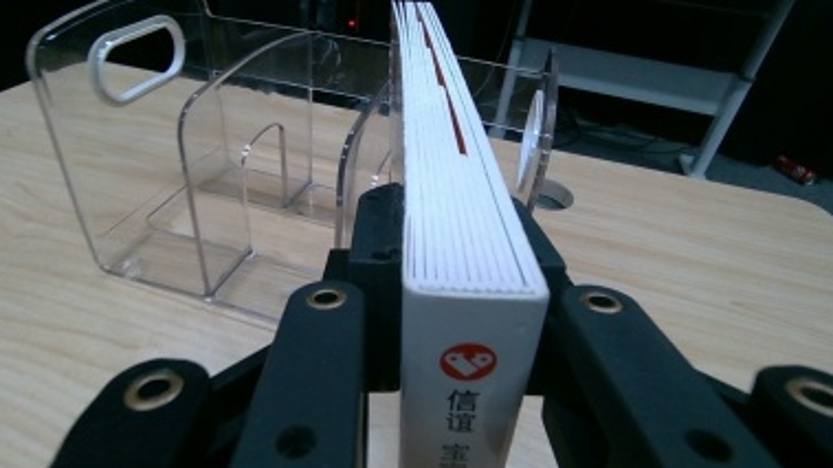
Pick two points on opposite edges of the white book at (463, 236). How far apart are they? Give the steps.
Real span ≈ 1.9 cm
Edge pixels: (403, 238), (526, 235)
Apparent span = √((526 - 403)² + (238 - 235)²) = 123 px
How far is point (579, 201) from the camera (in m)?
0.404
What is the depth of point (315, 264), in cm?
31.8
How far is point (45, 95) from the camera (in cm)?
23.2
